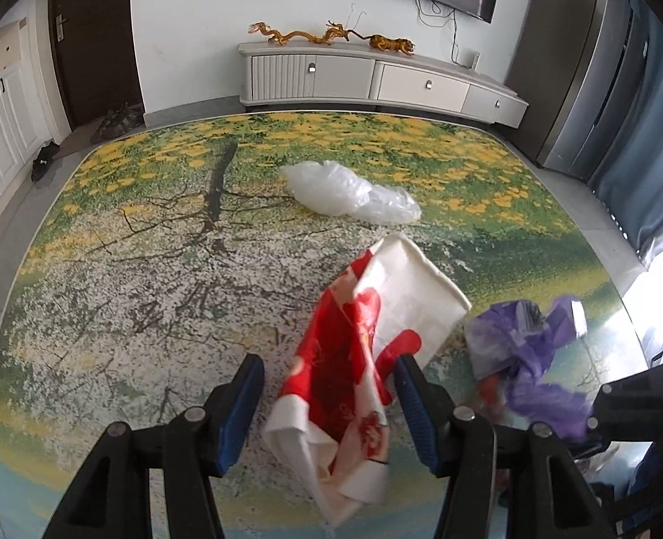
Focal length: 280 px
Operator: I need the depth offset of the spot at column 378, row 76 relative to the spot at column 397, row 266, please. No need to be exact. Don't use digits.
Robot: One hundred three centimetres.
Operator: I need the depth offset of the spot at column 205, row 95 relative to the spot at column 256, row 516, please. No need to be exact. Don't use digits.
Robot: One hundred seventeen centimetres.
Operator: I need the depth offset of the spot at column 439, row 159 relative to the spot at column 263, row 467, please. No need to be exact. Don't use digits.
Robot: Seventeen centimetres.
Operator: Report the depth value at the spot at column 377, row 77. No need to be exact. Don't use digits.
Robot: One hundred seventeen centimetres.
Operator: Compute the norm of the vector from the spot at column 256, row 516 to the spot at column 205, row 95. No need to be exact. Don't use digits.
Robot: One hundred seventy-four centimetres.
Operator: Length of the straight line joining the spot at column 378, row 76 and the spot at column 397, row 266? No need to be exact. Don't use digits.
Robot: One hundred forty-three centimetres.
